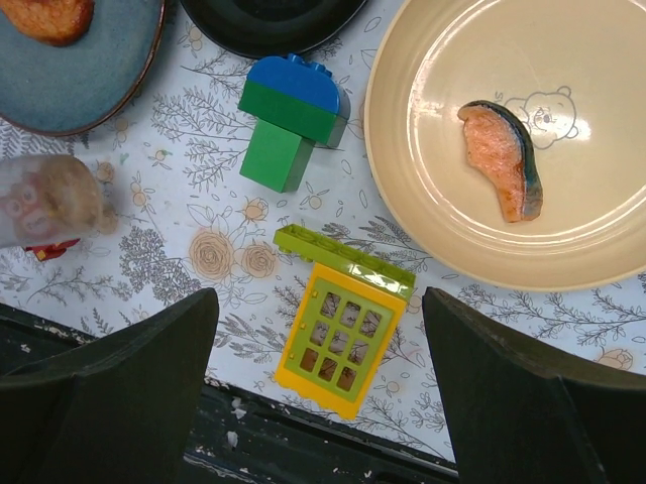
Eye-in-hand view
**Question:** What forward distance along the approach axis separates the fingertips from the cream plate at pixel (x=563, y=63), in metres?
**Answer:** I'd say 0.144 m.

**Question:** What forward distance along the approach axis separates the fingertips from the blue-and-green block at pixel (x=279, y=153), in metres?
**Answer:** I'd say 0.124 m.

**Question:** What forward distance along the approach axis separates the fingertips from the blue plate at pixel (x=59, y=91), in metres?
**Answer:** I'd say 0.211 m.

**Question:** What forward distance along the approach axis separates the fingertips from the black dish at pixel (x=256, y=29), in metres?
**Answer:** I'd say 0.193 m.

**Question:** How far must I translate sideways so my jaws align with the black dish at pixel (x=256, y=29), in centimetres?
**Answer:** 4.3 cm left to line up with the black dish at pixel (x=256, y=29).

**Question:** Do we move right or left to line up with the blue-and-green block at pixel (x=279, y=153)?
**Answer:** Left, I think.

